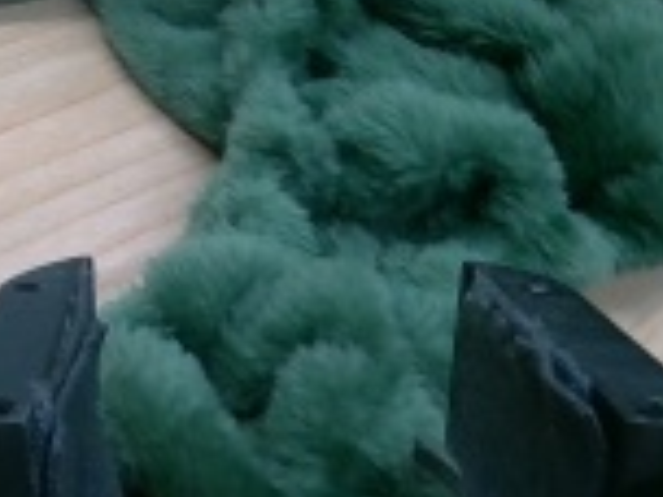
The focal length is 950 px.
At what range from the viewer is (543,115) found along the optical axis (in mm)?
189

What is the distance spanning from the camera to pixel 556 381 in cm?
8.4

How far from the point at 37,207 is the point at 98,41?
4.8 cm

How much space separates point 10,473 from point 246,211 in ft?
0.293

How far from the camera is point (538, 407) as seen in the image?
0.284 ft

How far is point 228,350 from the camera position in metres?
0.118

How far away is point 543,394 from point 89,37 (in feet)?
0.432

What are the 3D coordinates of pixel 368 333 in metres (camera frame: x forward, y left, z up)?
(0.114, -0.004, -0.010)

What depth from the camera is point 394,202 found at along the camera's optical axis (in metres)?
0.166

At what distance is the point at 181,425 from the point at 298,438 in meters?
0.013

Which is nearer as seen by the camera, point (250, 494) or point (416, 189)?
point (250, 494)

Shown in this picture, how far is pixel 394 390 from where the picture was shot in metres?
0.110

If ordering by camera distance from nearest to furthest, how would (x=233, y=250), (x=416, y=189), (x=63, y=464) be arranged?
(x=63, y=464)
(x=233, y=250)
(x=416, y=189)

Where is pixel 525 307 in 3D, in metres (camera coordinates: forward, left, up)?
(0.096, -0.018, -0.006)

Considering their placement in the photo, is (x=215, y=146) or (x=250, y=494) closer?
(x=250, y=494)

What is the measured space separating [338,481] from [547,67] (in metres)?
0.109

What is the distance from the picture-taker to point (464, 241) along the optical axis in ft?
0.557

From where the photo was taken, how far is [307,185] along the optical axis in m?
0.161

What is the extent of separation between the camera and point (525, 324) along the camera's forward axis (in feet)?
0.305

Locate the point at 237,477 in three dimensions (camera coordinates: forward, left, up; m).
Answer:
(0.100, 0.010, -0.025)

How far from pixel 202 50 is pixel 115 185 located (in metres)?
0.034

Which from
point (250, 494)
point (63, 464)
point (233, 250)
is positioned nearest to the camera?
point (63, 464)
